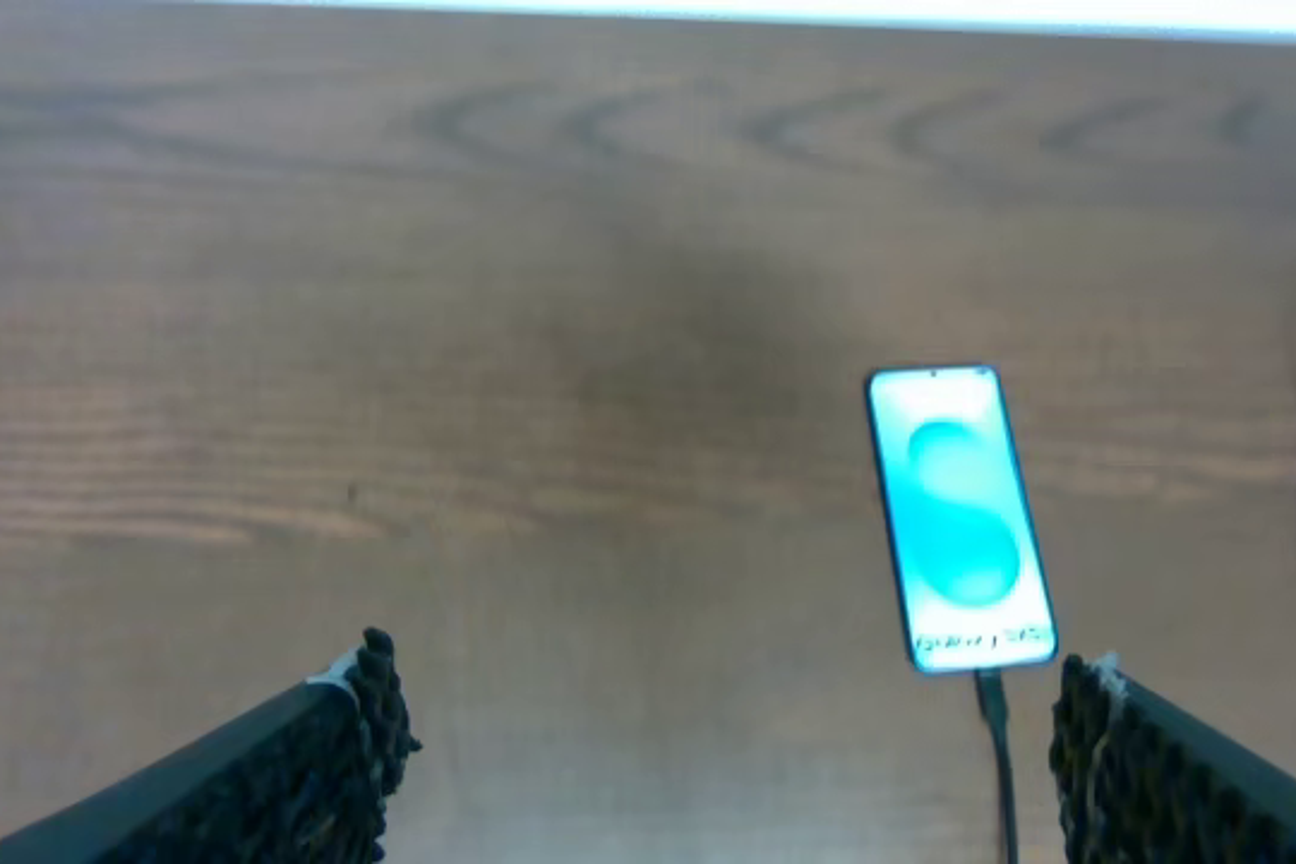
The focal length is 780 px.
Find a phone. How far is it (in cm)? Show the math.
Pixel: (975, 598)
Endpoints: (935, 368), (986, 666)
Size in pixels = sqrt((986 - 935)**2 + (666 - 368)**2) = 302 px
True size ~ 15.7 cm
Depth = focal length * true size / size in pixels = 780 * 15.7 / 302 = 40.5 cm
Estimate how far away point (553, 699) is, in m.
0.35
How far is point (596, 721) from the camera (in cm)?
35.3
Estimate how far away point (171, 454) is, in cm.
37.5
